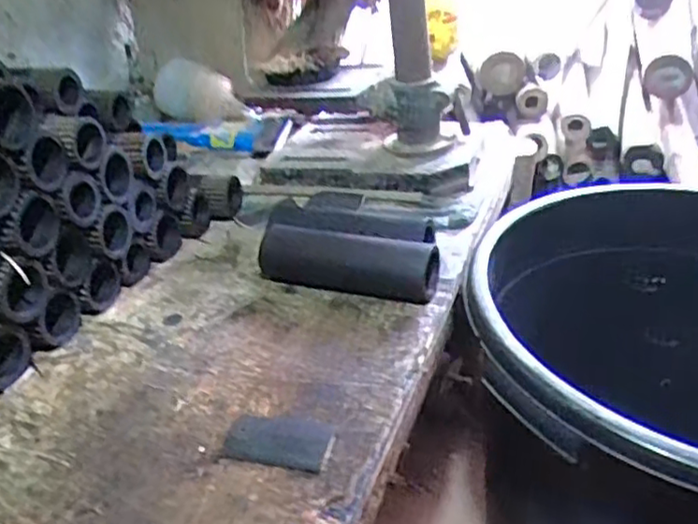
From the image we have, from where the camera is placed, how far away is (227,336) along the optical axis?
25.14 inches

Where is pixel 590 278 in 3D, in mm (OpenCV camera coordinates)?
(309, 21, 881)

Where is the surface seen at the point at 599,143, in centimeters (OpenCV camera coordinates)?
(40.4, -19.1, 111.5)

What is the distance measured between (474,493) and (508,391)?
58.5cm

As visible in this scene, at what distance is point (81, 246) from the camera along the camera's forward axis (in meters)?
0.647

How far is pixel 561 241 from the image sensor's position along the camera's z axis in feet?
2.813

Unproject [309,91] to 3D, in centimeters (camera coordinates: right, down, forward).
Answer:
(-5.0, -21.4, 86.4)

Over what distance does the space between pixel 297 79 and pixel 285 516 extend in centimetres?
56.8

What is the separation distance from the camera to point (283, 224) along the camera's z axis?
0.716m

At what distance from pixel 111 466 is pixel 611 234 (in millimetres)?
635

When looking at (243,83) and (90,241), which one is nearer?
(90,241)

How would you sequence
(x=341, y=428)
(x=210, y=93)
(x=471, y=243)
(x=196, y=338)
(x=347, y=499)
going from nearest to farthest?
(x=347, y=499) < (x=341, y=428) < (x=196, y=338) < (x=471, y=243) < (x=210, y=93)

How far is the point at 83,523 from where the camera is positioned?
464 mm

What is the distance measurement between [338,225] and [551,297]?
0.343 m

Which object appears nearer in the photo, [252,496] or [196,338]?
[252,496]

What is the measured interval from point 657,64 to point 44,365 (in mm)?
935

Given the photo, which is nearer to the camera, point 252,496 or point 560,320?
point 252,496

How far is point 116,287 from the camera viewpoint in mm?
708

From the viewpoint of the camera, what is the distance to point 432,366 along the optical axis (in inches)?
24.39

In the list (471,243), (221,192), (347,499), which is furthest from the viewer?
(221,192)

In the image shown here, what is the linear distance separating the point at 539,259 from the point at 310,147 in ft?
1.114

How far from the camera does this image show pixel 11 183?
1.853ft

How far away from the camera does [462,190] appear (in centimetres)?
83.4
